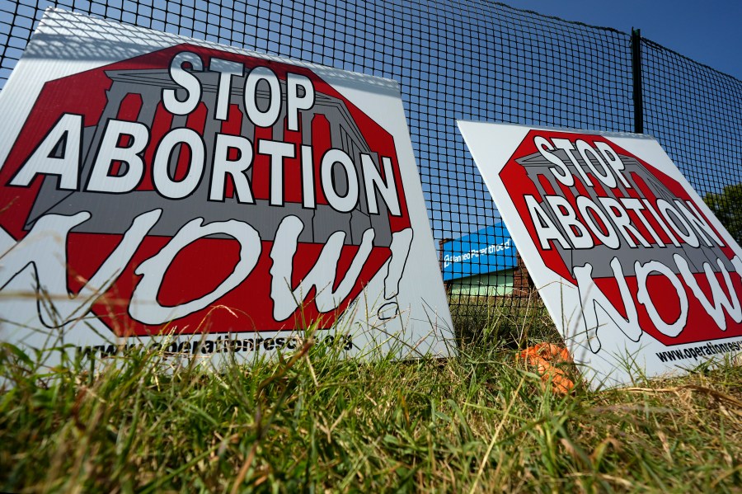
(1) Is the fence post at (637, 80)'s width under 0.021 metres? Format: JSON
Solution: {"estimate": false}
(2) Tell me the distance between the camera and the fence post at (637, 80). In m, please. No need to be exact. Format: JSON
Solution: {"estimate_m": 2.7}
